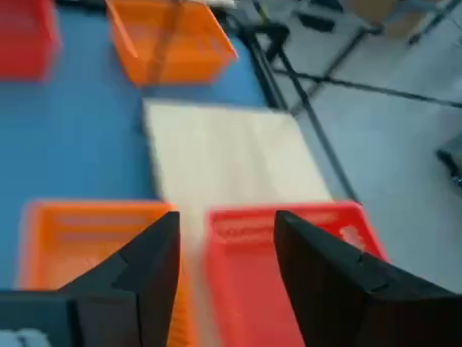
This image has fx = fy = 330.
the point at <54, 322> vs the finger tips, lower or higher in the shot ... Lower.
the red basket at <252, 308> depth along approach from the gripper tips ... 0.108 metres.
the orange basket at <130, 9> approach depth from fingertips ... 0.384 metres.
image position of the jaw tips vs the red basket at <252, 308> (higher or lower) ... Higher.
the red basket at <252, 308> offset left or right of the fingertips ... 0.035 metres right.
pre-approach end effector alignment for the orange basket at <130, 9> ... 0.099 metres left, 0.101 metres up.
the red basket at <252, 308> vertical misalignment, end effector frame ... 0.142 metres down.
